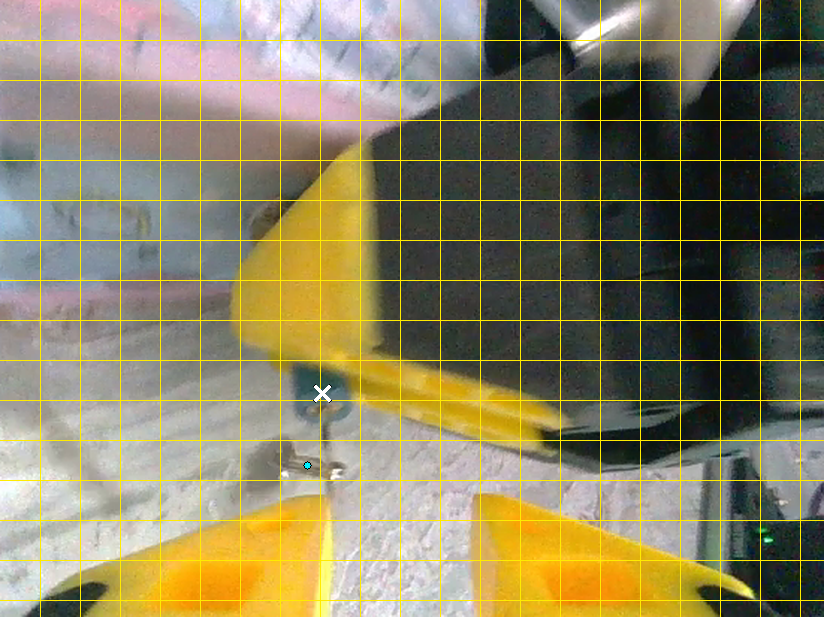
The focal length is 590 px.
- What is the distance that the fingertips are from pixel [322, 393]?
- 3.0 centimetres.
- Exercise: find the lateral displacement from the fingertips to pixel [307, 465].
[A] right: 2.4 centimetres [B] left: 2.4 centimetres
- B
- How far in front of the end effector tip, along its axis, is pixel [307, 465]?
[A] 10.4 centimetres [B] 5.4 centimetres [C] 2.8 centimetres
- B
